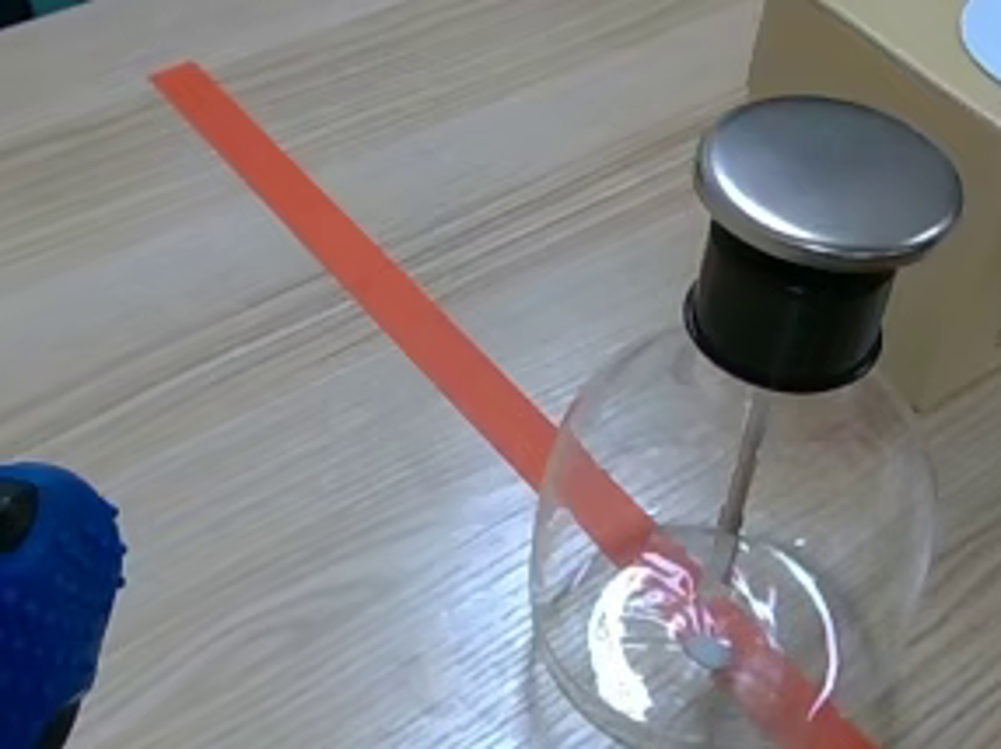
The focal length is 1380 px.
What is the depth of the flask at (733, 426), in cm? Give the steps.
Real size ≈ 7.9 cm
Opposite edges: (577, 395), (924, 464)
Size in the image = sqrt((924 - 577)^2 + (464 - 395)^2) = 354 px
Depth = focal length * real size / size in the image = 1380 * 7.9 / 354 = 30.8 cm
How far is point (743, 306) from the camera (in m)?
0.260
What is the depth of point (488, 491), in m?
0.393
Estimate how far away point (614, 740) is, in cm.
34.5
